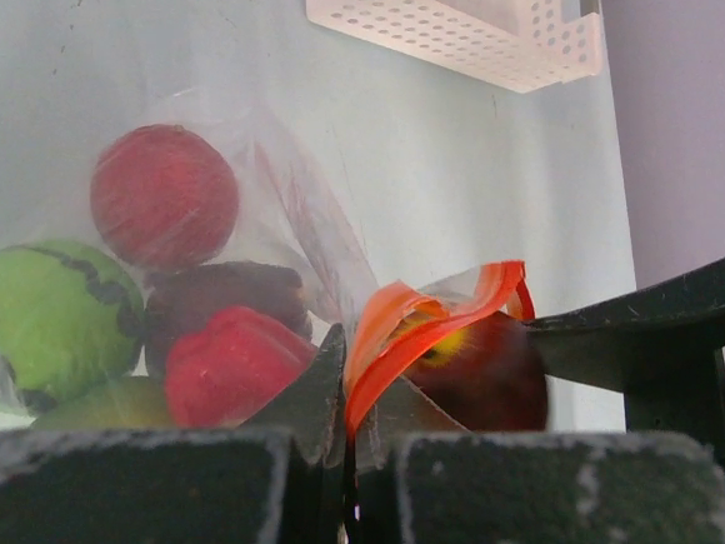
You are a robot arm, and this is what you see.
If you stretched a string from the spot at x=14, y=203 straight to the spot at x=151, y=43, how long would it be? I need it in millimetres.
131
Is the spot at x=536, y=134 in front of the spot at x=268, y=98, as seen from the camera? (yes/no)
no
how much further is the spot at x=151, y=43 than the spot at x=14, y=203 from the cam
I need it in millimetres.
50
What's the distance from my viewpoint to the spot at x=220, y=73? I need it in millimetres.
365
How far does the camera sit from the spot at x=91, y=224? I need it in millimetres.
307
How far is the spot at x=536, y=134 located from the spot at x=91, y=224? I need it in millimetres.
460
